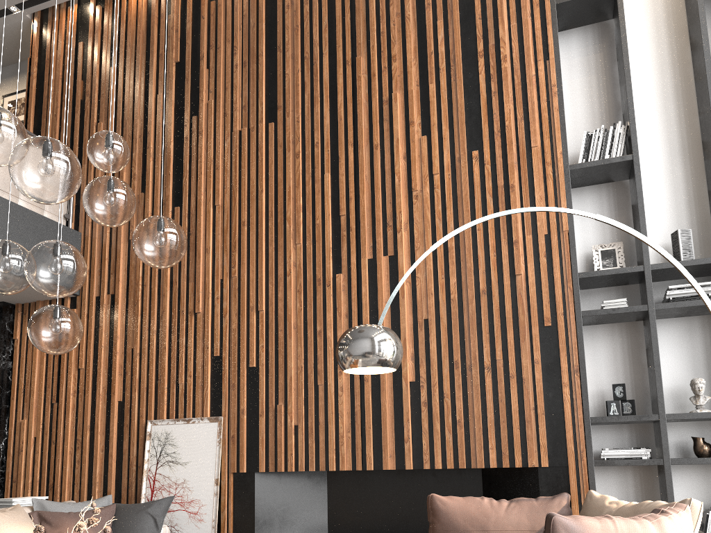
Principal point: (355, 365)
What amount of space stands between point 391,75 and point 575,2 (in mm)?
1480

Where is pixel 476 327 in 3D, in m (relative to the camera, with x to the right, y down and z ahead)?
(0.87, -0.27, 4.35)

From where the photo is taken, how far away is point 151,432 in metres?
5.10

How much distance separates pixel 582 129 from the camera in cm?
477

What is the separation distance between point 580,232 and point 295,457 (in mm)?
2789

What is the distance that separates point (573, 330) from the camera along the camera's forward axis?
410 cm

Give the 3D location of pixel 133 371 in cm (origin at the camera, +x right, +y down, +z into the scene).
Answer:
(-192, 5, 527)

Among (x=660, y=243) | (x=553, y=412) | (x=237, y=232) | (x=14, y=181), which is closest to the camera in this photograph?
(x=14, y=181)

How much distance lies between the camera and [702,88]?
434 centimetres

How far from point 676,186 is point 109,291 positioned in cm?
476

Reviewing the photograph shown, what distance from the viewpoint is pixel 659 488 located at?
4.25 meters

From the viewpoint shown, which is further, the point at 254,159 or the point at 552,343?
the point at 254,159

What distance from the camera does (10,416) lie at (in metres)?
5.69

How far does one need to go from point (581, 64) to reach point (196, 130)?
3288mm

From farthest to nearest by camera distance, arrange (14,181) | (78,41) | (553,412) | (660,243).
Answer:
(78,41) > (660,243) > (553,412) > (14,181)

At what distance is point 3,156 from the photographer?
7.50 ft

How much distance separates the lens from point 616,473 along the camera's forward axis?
4.35 m

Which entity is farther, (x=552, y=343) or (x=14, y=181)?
(x=552, y=343)

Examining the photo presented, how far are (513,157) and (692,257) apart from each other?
1.42 meters

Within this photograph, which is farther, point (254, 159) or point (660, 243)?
point (254, 159)

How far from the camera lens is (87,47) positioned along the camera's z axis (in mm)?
6045

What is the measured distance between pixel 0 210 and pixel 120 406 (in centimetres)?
184

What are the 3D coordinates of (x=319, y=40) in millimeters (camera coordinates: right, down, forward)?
(-302, -2746, 5136)
